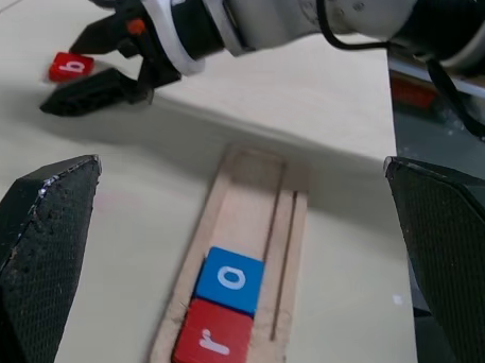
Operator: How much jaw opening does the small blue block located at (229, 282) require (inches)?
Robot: 1.2 inches
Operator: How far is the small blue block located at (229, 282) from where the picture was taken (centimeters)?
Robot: 21.5 centimeters
